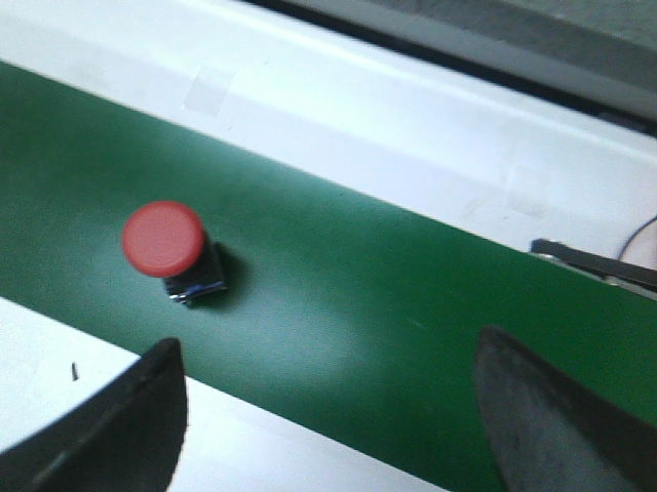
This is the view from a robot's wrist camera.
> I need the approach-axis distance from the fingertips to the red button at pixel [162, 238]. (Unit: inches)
4.3 in
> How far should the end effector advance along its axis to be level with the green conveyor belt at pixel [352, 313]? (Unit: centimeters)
16.3 cm
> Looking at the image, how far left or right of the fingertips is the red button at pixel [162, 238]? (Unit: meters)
left by 0.075 m
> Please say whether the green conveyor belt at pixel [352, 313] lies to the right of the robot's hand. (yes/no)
yes
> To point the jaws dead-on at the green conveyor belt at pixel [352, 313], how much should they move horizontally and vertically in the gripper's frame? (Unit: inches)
right by 0.5 in; down by 3.0 in
